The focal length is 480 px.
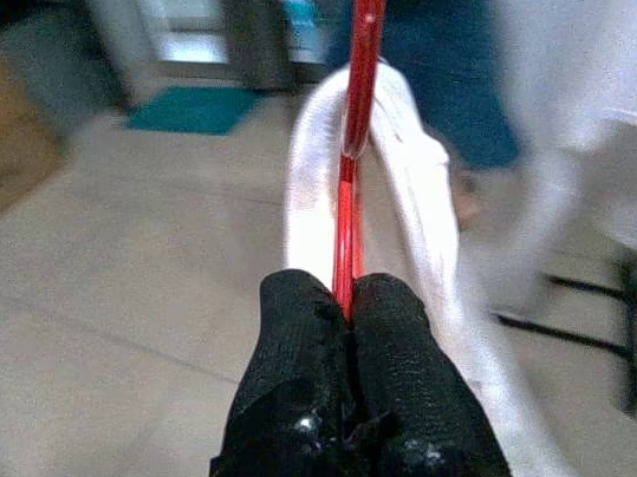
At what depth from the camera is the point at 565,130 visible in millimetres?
574

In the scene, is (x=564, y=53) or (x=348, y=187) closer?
(x=348, y=187)

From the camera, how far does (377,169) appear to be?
129mm

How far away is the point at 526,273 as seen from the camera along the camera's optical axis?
0.853 meters

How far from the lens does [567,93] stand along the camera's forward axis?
1.871ft

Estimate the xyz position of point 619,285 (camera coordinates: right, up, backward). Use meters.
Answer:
(0.618, -0.096, -1.002)

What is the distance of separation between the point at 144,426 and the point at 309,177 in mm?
923

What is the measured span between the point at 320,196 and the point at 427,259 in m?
0.036

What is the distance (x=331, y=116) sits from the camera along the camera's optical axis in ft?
0.401

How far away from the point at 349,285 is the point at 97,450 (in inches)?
37.87

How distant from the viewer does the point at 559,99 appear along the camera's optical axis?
58.8cm

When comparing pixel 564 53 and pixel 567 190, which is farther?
pixel 567 190

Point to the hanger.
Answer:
[362,78]

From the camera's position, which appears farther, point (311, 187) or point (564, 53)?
point (564, 53)

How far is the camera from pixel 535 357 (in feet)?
3.027

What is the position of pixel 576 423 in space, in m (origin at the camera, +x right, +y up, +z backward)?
(0.443, -0.319, -0.835)

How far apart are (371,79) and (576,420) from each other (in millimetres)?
921

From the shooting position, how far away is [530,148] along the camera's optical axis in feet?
2.132
